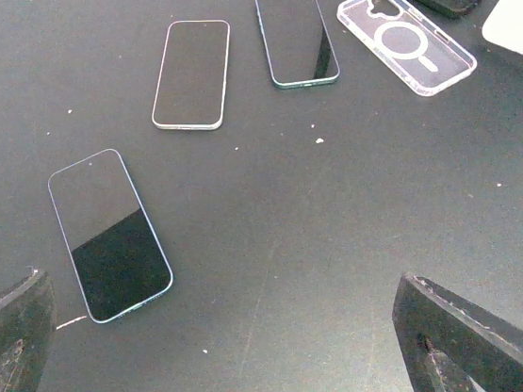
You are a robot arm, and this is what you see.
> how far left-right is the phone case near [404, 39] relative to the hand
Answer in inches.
7.8 inches to the right
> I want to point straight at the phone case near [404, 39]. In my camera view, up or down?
Up
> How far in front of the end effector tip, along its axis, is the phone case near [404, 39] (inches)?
14.3 inches
